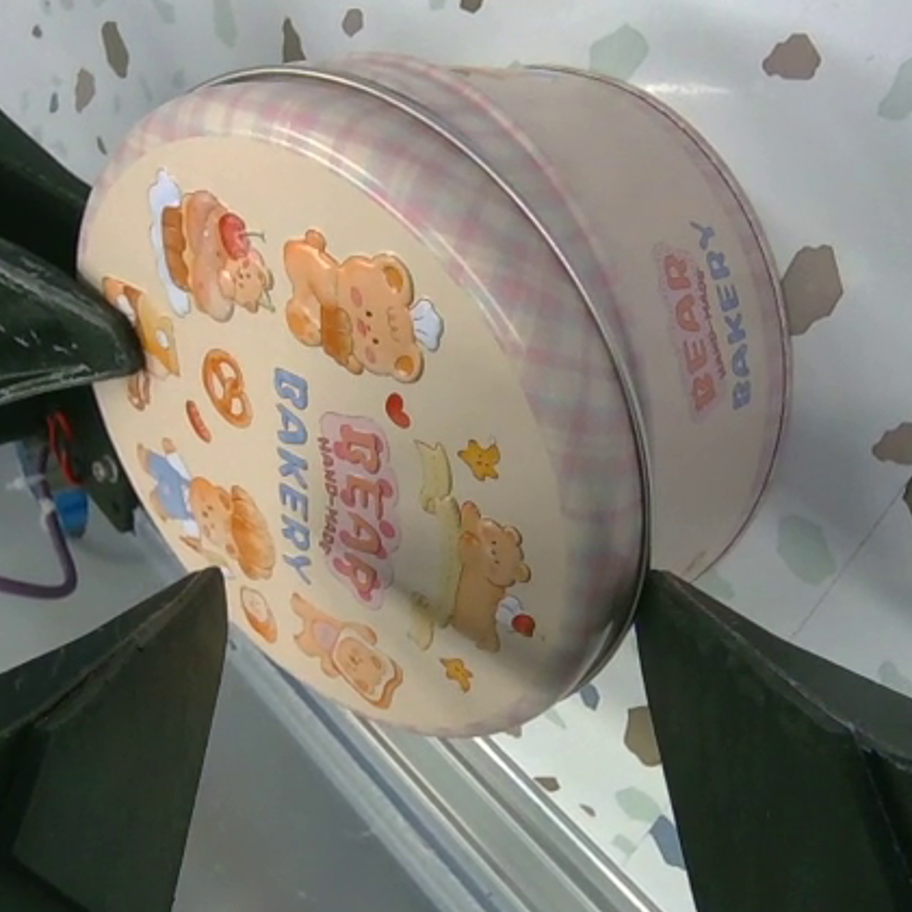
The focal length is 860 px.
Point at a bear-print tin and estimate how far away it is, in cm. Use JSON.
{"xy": [384, 421], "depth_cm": 13.8}
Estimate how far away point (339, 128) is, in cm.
12.3
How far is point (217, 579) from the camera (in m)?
0.14
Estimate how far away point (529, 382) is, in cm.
11.7
